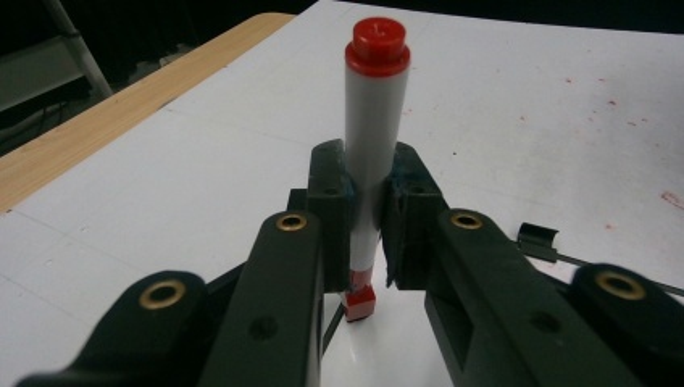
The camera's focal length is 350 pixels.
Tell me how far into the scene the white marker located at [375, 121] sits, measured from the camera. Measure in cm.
7.4
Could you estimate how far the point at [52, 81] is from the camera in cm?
126.2
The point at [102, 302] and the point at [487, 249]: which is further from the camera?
point at [102, 302]
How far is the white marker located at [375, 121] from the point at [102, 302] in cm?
15.7
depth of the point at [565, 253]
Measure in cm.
16.7
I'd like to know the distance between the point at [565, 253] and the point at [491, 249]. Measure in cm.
13.0
